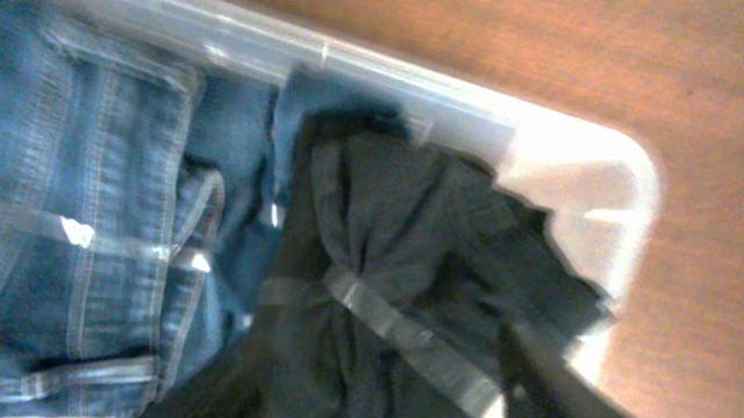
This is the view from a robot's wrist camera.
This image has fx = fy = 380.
Would a 30 mm advance of the TCP along its approach vector fall short of the black garment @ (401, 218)? Write 1 for yes and 0 for no.

1

Does the end effector need a leftward or rightward shift to align with the black garment? Tell me briefly.

Right, no doubt.

By how much, and which way, is the container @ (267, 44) off to the side of the gripper? A rough figure will do. Tell me briefly.

Best guess: 49 mm to the left.

The container - up or down from the gripper's centerline in the wrist image? Tell me briefly.

Up, as the camera sees it.

